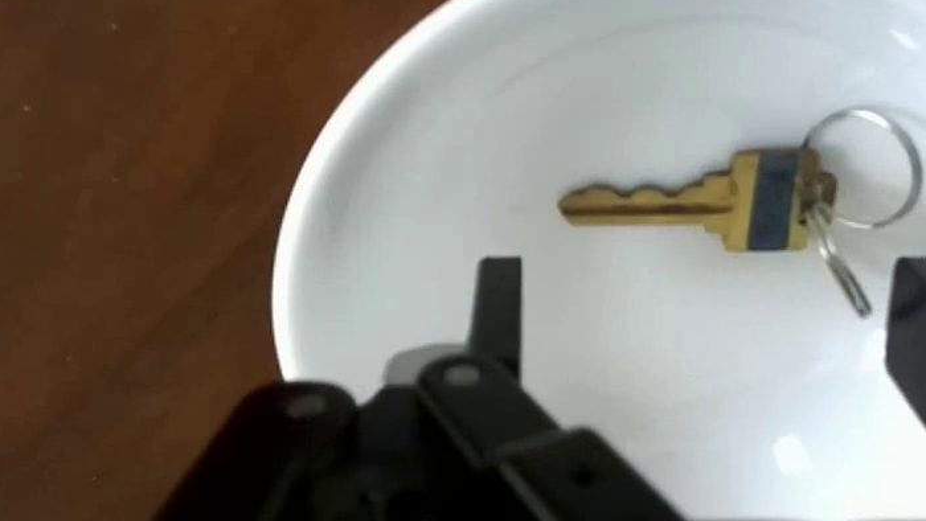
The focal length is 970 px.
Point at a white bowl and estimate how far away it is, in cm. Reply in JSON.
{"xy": [652, 52], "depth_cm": 15.5}
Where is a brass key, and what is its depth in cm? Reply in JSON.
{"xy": [746, 201], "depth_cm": 16.9}
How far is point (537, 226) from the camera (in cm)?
17.4
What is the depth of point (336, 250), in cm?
14.6
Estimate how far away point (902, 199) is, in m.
0.166
